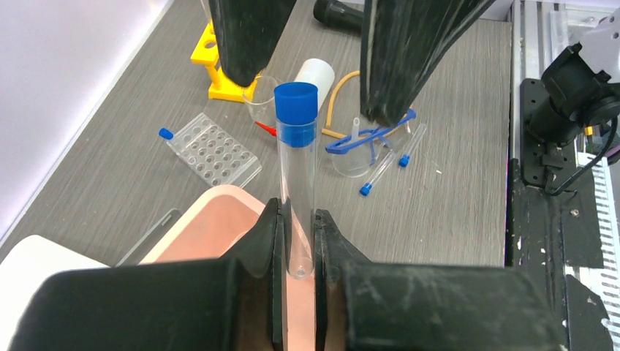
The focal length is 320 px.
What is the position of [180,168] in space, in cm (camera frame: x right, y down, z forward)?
(-20.8, -1.2, 50.8)

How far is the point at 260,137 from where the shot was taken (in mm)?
524

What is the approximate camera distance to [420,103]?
20.87 inches

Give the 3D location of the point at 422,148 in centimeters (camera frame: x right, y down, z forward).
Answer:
(17.5, -4.4, 49.3)

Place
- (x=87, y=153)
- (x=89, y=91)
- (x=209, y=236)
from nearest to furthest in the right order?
(x=209, y=236) → (x=87, y=153) → (x=89, y=91)

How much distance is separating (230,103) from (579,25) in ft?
2.15

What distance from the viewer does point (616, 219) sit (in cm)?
42.1

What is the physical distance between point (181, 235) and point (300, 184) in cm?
24.6

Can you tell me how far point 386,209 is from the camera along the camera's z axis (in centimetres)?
45.3

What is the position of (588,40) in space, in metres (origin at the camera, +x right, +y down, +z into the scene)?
(0.317, -0.155, 0.357)

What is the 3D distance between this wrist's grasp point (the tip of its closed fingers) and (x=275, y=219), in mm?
31

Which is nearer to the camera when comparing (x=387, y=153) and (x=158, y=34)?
(x=387, y=153)

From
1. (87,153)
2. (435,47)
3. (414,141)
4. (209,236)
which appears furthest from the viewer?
(87,153)

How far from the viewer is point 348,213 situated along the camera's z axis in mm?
454

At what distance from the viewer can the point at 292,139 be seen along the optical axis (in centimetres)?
9.4

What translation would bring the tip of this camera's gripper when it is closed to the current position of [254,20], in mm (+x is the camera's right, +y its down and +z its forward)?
(-17, -75, -35)

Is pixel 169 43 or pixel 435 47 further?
pixel 169 43

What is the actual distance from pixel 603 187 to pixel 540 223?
0.11 m

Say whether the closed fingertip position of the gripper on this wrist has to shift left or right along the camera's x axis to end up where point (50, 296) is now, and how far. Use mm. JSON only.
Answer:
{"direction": "left", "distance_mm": 23}

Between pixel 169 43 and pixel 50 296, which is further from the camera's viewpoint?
pixel 169 43

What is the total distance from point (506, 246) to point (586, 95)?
8.14 inches

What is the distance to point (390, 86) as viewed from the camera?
7.8 centimetres

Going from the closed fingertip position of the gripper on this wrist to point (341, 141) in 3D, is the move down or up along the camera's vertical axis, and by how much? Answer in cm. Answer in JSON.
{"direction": "up", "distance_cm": 7.0}

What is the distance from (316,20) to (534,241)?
54.1cm

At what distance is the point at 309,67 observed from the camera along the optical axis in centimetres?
51.0

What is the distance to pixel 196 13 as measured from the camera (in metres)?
0.68

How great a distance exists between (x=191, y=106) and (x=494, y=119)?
1.689 ft
